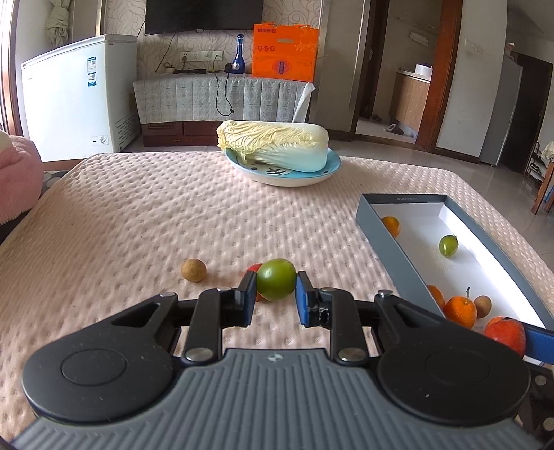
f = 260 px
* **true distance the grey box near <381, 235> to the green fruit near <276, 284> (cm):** 18.4
